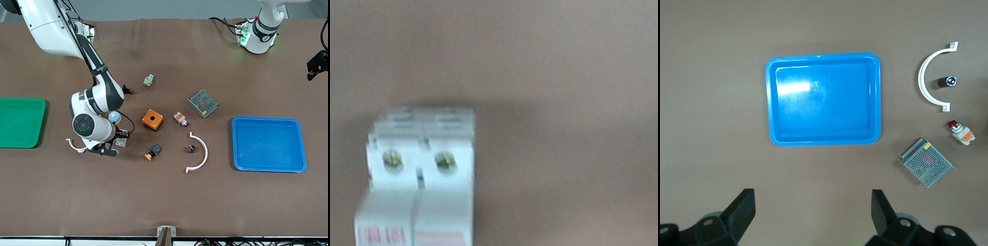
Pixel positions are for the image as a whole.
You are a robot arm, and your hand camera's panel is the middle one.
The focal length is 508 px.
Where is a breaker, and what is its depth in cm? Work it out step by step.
Location: (416, 230)
Edges: (354, 229), (473, 229)
Apparent size = 473 − 354 = 119 px
Actual size ≈ 3.7 cm
Distance from the camera = focal length × actual size / apparent size = 508 × 3.7 / 119 = 15.8 cm
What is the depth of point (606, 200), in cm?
22.0
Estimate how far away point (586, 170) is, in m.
0.216
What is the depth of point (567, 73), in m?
0.201
